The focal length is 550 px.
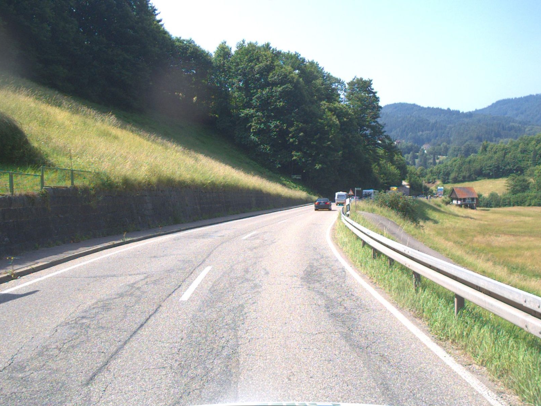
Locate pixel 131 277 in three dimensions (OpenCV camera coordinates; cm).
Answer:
(-270, 139, 1058)

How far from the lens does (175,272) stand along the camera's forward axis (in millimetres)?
11300

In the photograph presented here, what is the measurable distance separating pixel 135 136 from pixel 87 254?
101ft

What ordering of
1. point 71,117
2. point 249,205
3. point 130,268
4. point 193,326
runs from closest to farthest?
point 193,326
point 130,268
point 71,117
point 249,205

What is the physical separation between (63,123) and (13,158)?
1125 centimetres

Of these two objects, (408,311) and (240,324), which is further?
(408,311)

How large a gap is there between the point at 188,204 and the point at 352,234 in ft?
55.4

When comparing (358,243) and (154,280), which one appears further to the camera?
(358,243)

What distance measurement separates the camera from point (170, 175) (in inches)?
1182

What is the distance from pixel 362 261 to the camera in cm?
1258

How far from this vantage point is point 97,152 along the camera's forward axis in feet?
79.6

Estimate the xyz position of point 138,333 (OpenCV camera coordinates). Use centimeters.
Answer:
(-151, 142, 628)

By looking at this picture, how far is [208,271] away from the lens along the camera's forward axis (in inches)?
448

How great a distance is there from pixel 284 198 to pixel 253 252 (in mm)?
62681

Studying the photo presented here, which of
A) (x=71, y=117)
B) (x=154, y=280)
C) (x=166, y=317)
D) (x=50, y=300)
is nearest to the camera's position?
(x=166, y=317)

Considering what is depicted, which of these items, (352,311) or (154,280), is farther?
(154,280)

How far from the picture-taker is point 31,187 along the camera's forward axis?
52.9 feet

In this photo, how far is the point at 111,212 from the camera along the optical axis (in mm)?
21703

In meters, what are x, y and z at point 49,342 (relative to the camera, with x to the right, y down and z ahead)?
(-2.39, 1.43, 5.90)

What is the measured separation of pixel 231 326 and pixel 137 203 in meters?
19.0

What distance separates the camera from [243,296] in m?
8.57

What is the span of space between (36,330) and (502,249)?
252ft

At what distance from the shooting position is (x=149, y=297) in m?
8.43
